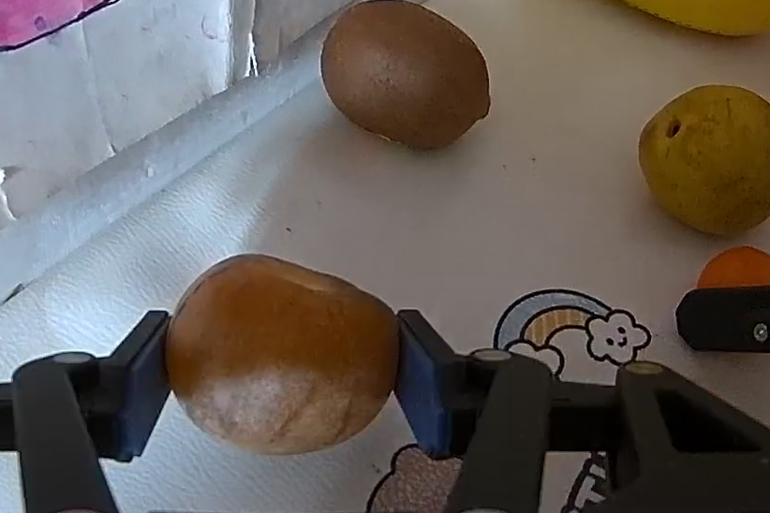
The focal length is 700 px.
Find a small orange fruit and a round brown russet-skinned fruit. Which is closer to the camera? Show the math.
Small orange fruit: pixel (734, 268), depth: about 18.1 cm
Round brown russet-skinned fruit: pixel (282, 360), depth: about 12.3 cm
Depths: 12.3 < 18.1
Closer to the camera: round brown russet-skinned fruit
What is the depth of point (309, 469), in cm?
15.9
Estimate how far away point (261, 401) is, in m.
0.123
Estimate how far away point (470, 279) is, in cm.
20.9
